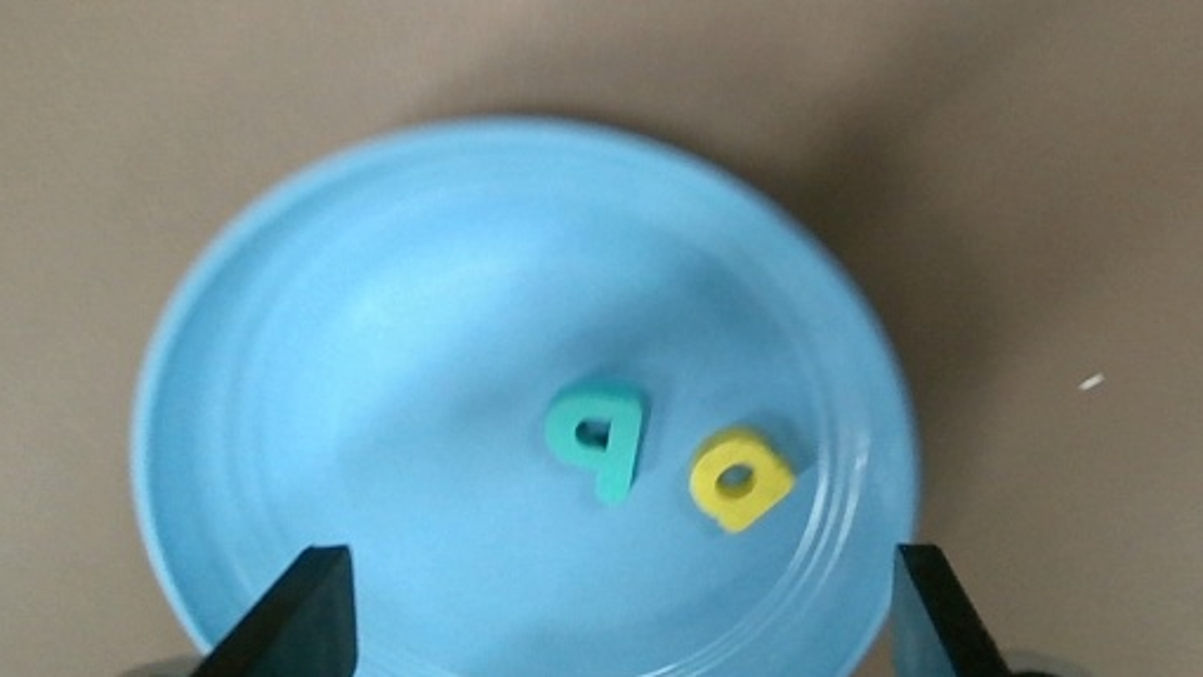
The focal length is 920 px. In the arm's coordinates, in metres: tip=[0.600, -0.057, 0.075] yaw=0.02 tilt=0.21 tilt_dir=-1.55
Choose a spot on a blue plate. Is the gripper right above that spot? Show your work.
Blue plate: pixel (279, 355)
Where the gripper would land: (644, 367)
Gap right in the picture ≈ -0.096 m
Gap up in the picture ≈ 0.006 m
Picture right, in the arm's axes = (cos(yaw), sin(yaw)) = (cos(0.02), sin(0.02)) = (1.000, 0.020)
Picture up, in the arm's axes = (-sin(yaw), cos(yaw)) = (-0.020, 1.000)
Move = gap right × picture right + gap up × picture up = -0.096 × (1.000, 0.020) + 0.006 × (-0.020, 1.000) = (-0.096, 0.004) m
Goal = tip + move = (0.600, -0.057) + (-0.096, 0.004) = (0.504, -0.053) m
Distance to move = √((-0.096)² + 0.004²) = 0.096 m
Lined up (within 0.02 m)? 0.096 ≥ 0.02, so no
